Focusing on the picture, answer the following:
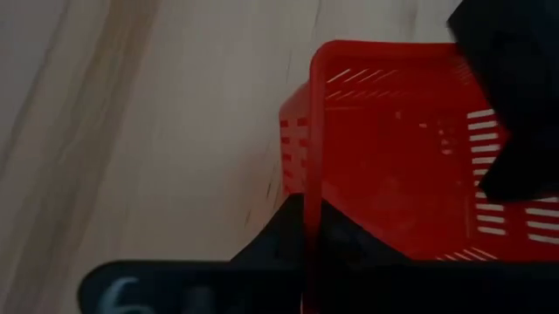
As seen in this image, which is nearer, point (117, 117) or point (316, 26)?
point (117, 117)

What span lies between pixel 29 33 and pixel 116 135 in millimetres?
78

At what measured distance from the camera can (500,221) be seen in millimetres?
164

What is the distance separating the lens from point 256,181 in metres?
0.20

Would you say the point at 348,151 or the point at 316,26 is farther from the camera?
the point at 316,26

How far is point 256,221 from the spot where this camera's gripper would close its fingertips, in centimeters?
9.1

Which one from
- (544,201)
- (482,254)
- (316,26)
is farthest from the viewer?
(316,26)

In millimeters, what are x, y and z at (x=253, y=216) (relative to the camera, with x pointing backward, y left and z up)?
(-193, 19, -39)

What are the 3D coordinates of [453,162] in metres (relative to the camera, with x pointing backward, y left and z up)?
(-0.178, -0.109, -0.002)

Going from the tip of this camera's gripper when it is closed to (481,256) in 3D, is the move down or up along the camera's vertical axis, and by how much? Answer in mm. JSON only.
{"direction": "down", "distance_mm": 40}

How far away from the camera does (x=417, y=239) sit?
0.576 ft

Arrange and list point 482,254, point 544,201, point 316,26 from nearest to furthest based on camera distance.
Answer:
point 544,201 → point 482,254 → point 316,26

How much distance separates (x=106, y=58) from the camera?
178 millimetres

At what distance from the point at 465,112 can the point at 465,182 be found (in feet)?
0.15

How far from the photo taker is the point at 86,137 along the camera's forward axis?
169 mm

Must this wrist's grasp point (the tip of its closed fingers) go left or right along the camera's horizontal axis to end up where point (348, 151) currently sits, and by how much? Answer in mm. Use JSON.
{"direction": "right", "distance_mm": 30}

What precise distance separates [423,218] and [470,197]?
0.03 metres

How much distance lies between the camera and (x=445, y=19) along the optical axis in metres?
0.27

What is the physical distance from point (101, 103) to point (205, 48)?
0.250 feet

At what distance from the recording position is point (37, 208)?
0.515 ft

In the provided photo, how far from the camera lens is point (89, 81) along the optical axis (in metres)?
0.17

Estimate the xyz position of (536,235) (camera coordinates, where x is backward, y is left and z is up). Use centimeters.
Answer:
(-14.9, -13.6, -4.1)

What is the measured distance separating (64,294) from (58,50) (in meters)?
0.14

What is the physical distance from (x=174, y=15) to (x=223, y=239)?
15.7 cm

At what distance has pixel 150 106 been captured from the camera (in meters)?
0.18

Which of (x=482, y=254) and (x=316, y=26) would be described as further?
(x=316, y=26)

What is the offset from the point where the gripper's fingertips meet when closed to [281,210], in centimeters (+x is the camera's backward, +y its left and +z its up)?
(2.2, 1.0, 0.3)
